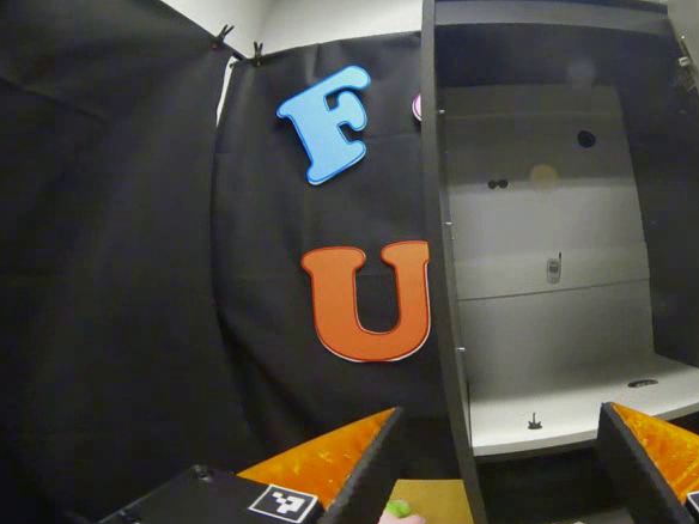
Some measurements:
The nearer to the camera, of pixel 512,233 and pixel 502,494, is pixel 502,494.
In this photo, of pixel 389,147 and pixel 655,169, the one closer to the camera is pixel 655,169.
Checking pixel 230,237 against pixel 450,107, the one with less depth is pixel 450,107.
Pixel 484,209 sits 56.4 centimetres from the camera.
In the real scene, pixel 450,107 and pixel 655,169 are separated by 36.8 centimetres, point to point.
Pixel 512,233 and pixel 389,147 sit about 43.6 centimetres from each other.
